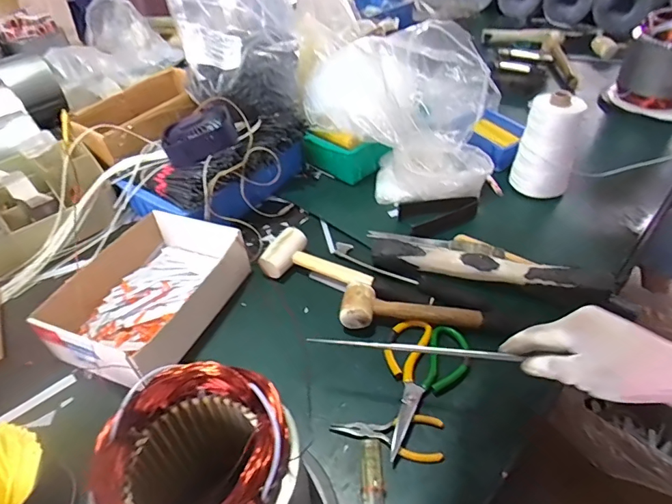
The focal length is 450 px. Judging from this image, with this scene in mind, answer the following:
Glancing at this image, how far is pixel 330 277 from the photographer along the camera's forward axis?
0.68m

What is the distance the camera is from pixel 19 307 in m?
0.70

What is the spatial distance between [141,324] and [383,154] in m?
0.54

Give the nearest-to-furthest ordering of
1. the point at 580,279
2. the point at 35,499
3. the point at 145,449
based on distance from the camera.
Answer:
the point at 145,449, the point at 35,499, the point at 580,279

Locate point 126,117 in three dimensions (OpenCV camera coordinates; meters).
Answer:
(-0.424, -0.272, 0.911)

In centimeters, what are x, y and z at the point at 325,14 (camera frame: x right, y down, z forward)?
(-2.5, -55.6, 105.8)

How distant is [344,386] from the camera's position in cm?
55.8

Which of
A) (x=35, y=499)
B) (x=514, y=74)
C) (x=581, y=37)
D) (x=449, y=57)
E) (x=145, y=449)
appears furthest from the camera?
(x=581, y=37)

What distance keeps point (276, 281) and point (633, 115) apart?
92.3cm

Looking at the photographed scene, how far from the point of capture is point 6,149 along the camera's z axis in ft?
2.73

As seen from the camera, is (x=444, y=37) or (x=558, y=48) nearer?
(x=444, y=37)

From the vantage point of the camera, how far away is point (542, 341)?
42.9cm

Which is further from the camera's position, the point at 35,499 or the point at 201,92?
the point at 201,92

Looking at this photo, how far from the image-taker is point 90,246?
758 mm

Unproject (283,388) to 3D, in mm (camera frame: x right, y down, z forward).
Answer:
(-66, 173, 570)

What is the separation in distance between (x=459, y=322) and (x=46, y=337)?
1.716ft

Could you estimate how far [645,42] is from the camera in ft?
3.34

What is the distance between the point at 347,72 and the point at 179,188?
34.9cm

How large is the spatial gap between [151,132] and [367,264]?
0.49m

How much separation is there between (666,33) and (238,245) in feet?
3.35

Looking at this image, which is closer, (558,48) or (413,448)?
(413,448)

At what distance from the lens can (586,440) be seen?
81.8cm

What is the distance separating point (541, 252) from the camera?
2.564 ft
